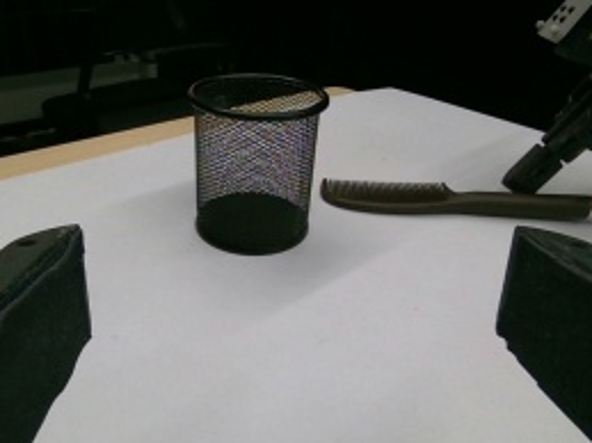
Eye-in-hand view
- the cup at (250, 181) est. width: 0.074 m.
